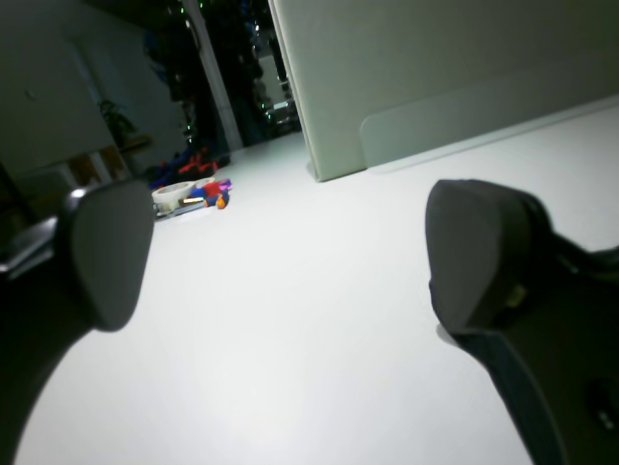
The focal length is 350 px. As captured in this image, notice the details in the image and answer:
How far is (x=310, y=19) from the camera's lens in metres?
0.612

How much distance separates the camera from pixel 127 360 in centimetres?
35.4

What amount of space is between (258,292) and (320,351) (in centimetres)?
13.5

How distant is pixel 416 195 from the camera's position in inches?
19.59

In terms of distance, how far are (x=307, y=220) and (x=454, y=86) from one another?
37.5 centimetres

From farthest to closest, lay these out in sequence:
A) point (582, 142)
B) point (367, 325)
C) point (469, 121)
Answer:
point (469, 121) > point (582, 142) > point (367, 325)

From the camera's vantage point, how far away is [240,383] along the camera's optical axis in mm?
274

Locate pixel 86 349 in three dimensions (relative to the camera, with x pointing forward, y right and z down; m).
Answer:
(0.401, -0.263, 0.138)

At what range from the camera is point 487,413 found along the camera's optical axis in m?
0.196

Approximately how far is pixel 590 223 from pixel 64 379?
0.539 metres

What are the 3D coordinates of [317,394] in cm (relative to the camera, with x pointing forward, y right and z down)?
(24.3, 0.5, 11.3)

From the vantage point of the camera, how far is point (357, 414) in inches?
8.64

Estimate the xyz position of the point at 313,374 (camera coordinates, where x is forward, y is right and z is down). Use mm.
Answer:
(260, 2, 105)

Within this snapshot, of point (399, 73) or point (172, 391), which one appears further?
point (399, 73)

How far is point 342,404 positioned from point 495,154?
18.21 inches

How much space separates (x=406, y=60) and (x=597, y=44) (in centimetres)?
32.8

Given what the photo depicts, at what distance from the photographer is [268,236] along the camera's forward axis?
0.533 meters

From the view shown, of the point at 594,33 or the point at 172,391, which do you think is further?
the point at 594,33

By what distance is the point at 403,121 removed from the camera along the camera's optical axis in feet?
2.182

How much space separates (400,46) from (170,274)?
21.54 inches

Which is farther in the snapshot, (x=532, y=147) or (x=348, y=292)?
(x=532, y=147)

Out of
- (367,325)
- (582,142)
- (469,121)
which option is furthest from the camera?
(469,121)

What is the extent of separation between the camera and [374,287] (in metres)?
0.335
